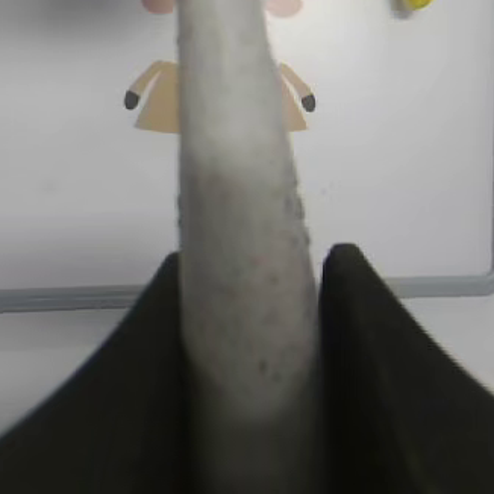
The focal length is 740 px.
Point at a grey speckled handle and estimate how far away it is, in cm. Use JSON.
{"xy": [250, 338], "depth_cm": 8.9}
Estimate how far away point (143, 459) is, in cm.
6.7
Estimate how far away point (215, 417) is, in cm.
8.9
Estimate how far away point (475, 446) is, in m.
0.068
